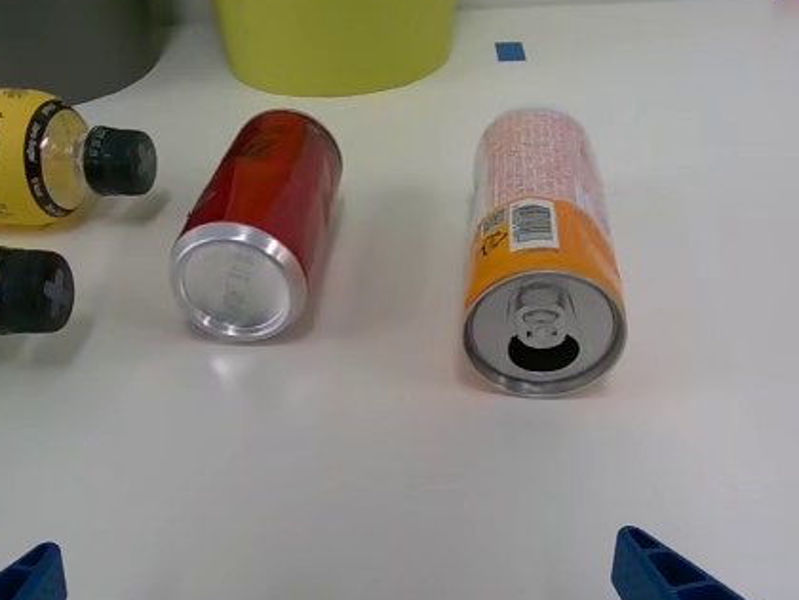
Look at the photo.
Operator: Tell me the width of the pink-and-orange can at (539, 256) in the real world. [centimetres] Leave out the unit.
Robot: 4.7
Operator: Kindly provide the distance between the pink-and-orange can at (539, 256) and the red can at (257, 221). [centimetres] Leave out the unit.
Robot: 9.6
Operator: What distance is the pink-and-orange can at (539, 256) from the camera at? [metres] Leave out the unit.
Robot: 0.230
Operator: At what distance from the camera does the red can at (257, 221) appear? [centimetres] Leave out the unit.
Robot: 25.9
